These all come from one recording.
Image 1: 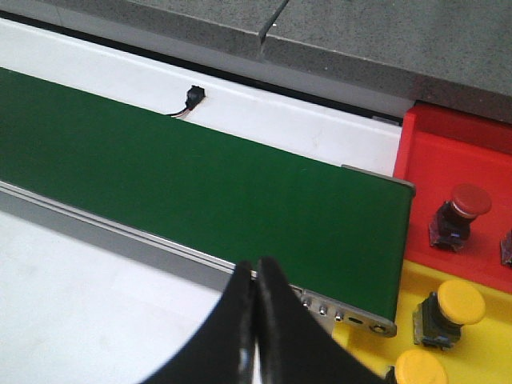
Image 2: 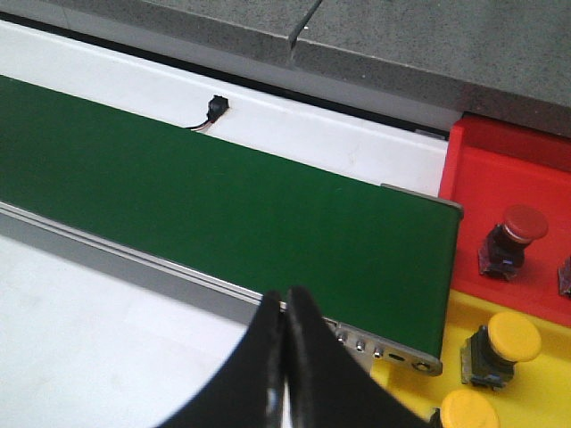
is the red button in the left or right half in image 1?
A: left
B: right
B: right
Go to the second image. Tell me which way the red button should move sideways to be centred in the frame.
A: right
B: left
B: left
